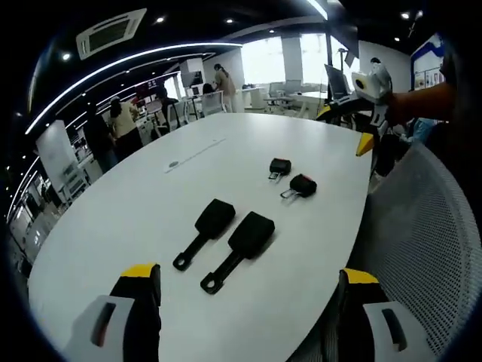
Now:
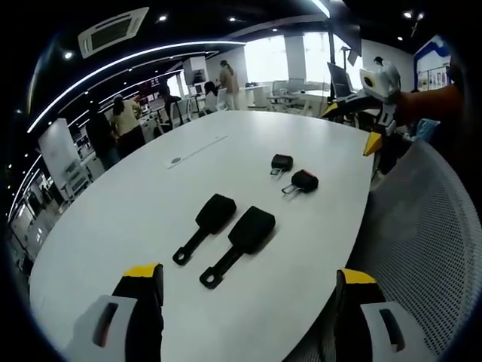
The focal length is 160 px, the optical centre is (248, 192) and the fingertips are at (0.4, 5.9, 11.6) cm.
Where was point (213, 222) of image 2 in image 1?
[212, 227]
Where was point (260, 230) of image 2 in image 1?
[259, 236]
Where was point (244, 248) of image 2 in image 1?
[244, 253]
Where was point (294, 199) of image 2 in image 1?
[293, 203]
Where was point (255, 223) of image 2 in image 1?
[255, 229]
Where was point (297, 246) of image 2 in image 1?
[296, 251]
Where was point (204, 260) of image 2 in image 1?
[204, 265]
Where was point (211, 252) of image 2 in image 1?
[211, 257]
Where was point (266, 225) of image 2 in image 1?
[265, 231]
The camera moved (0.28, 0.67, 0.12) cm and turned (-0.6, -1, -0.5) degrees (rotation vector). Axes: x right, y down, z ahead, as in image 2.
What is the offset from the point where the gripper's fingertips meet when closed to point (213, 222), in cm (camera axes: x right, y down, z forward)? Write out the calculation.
In image 1: (212, 227)
Lens distortion: small
Corrected for the turn = (212, 227) rotated by (0.6, 1, 0.5) degrees = (215, 225)
Disparity in y = 225 - 222 = 3 px, too small to triangulate
Depth by eye ≈ 28.4 cm
Right of the camera ≈ -6.4 cm
Down from the camera ≈ 5.3 cm
From the fingertips = (right, down, depth) - fingertips = (-6.4, 5.3, 28.4) - (0.4, 5.9, 11.6) = (-6.8, -0.6, 16.8) cm
Would closing now pinch that exact spot? no
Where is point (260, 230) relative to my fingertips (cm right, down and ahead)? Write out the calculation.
In image 1: (259, 236)
Lens distortion: small
Corrected for the turn = (259, 236) rotated by (0.6, 1, 0.5) degrees = (261, 234)
Disparity in y = 234 - 230 = 4 px, too small to triangulate
Depth by eye ≈ 24.4 cm
Right of the camera = (x - centre x) × depth / focal length = (260 - 248) × 24.4 / 160 = 1.8 cm
Down from the camera = (y - centre y) × depth / focal length = (230 - 192) × 24.4 / 160 = 5.8 cm
From the fingertips = (right, down, depth) - fingertips = (1.8, 5.8, 24.4) - (0.4, 5.9, 11.6) = (1.4, -0.1, 12.8) cm
Would closing now pinch that exact spot? no
